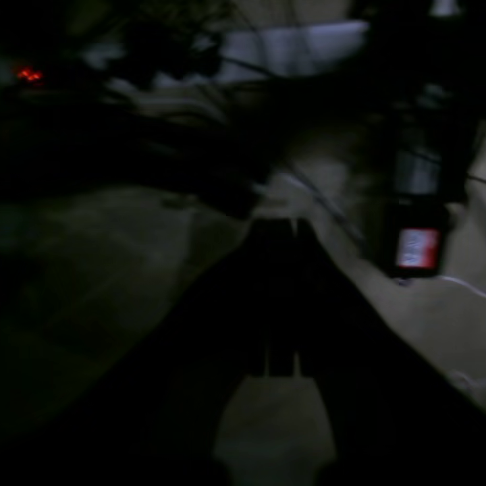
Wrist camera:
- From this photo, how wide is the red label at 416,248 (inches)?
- The width across the red label at 416,248 works out to 2.5 in.
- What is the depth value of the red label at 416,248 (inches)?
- The distance between the lens and the red label at 416,248 is 23.8 in.
